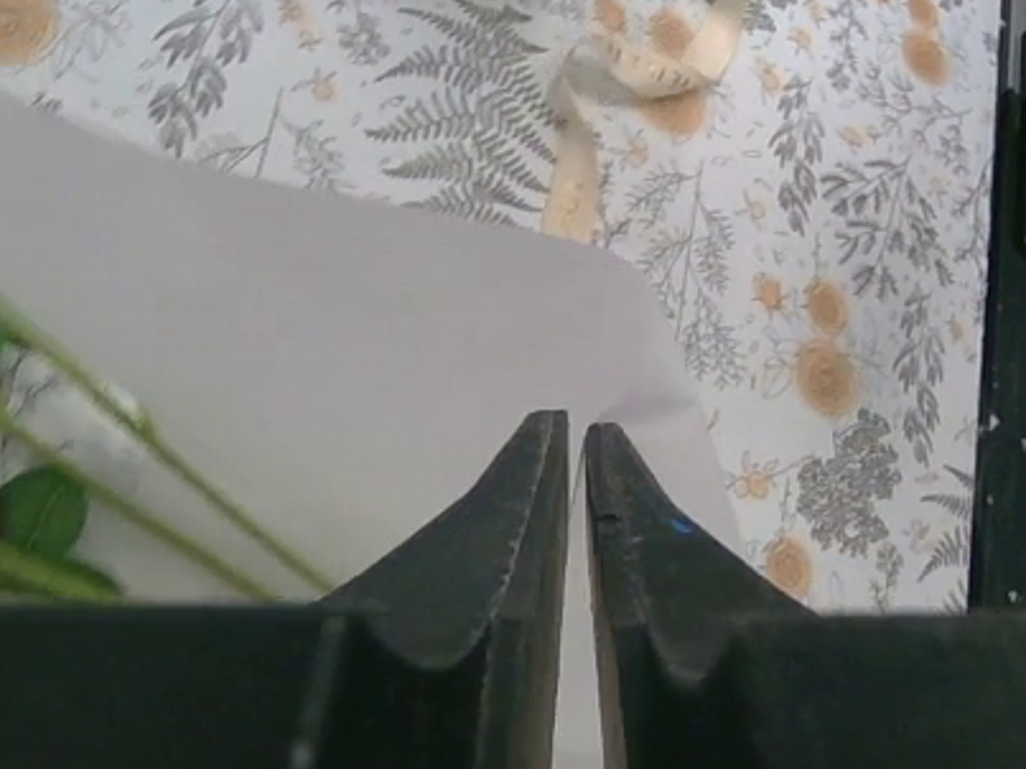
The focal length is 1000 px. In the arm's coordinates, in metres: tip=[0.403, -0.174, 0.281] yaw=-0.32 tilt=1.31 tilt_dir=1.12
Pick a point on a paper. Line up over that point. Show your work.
Paper: pixel (334, 350)
Going straight down, the gripper lands at: (265, 613)
Error right in the picture ≈ 0.015 m
Error up in the picture ≈ 0.105 m
Picture right, in the arm's axes = (cos(yaw), sin(yaw)) = (cos(-0.32), sin(-0.32)) = (0.949, -0.315)
Picture up, in the arm's axes = (-sin(yaw), cos(yaw)) = (0.315, 0.949)
Move = error right · picture right + error up · picture up = 0.015 · (0.949, -0.315) + 0.105 · (0.315, 0.949) = (0.047, 0.095) m
Goal = tip + move = (0.403, -0.174) + (0.047, 0.095) = (0.450, -0.079) m
Distance to move = √(0.047² + 0.095²) = 0.106 m
Lined up to begin with (within 0.02 m)? 0.106 ≥ 0.02, so no
